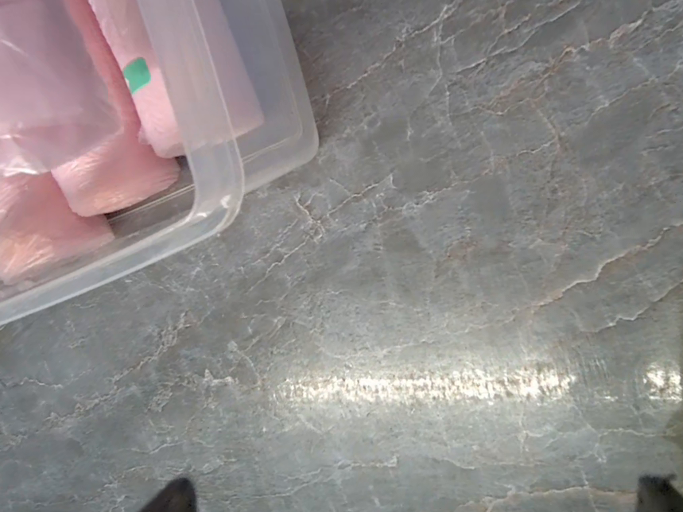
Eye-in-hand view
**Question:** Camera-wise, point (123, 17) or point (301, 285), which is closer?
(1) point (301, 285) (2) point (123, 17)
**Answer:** 2

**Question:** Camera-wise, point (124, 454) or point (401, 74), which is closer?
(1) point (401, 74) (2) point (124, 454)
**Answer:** 1

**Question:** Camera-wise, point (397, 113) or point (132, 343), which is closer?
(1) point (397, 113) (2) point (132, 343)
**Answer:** 1

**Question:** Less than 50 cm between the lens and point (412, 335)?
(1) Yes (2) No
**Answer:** 1

